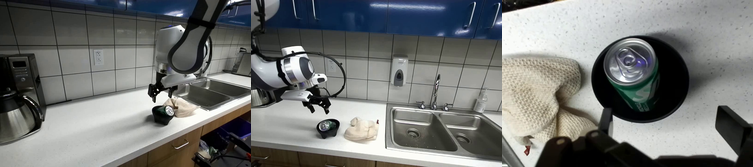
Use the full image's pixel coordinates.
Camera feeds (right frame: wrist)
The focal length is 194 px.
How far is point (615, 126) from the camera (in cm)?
35.8
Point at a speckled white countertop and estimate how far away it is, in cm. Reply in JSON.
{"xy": [721, 31], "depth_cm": 25.4}
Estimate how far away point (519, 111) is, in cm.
28.0
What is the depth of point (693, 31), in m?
0.26
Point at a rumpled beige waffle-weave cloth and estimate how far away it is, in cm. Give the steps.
Pixel: (529, 97)
Endpoints: (516, 57), (538, 140)
Size in pixels = √((538 - 516)² + (140 - 57)²) = 86 px
Physical size ≈ 12.5 cm
Distance = focal length · physical size / size in pixels = 194 · 12.5 / 86 = 28.2 cm
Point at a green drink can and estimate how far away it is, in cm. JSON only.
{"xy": [631, 76], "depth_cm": 19.9}
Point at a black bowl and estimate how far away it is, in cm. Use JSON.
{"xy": [672, 84], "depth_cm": 25.1}
